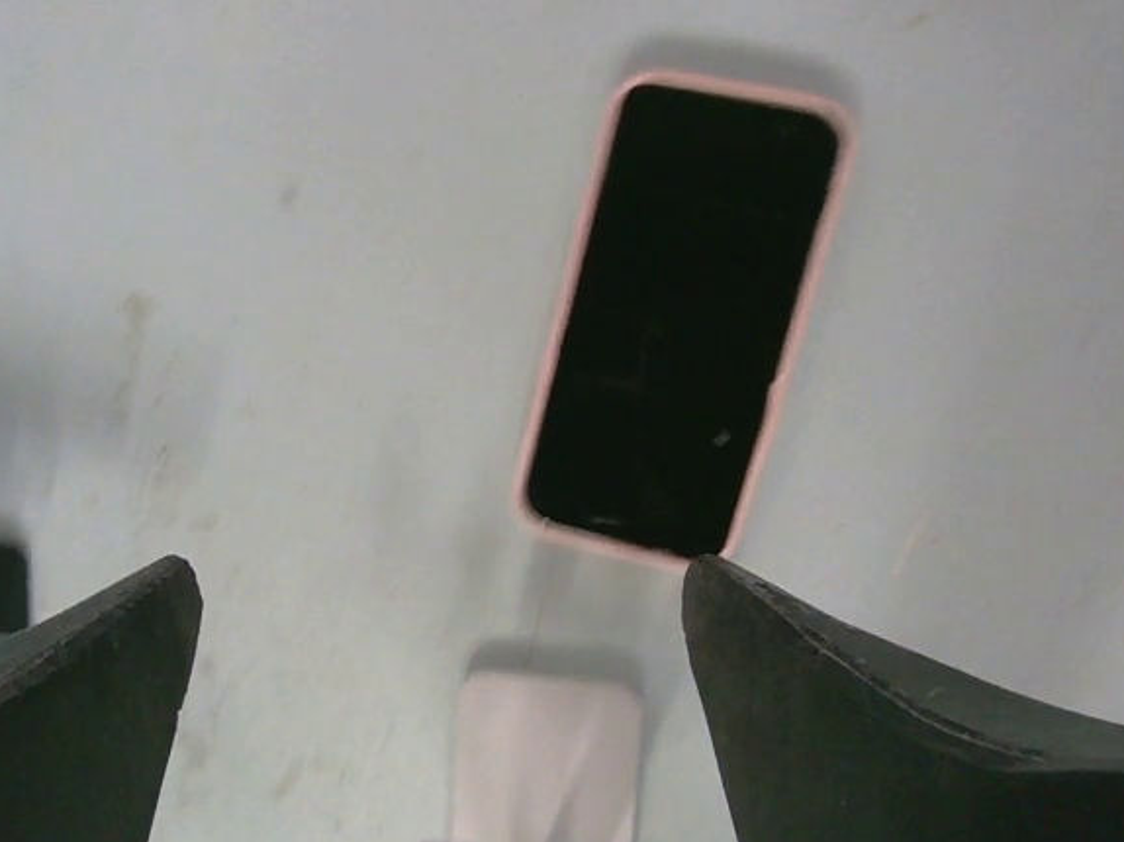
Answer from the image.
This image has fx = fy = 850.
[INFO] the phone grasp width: 0.07 meters
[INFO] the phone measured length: 0.15 meters
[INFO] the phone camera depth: 0.26 meters
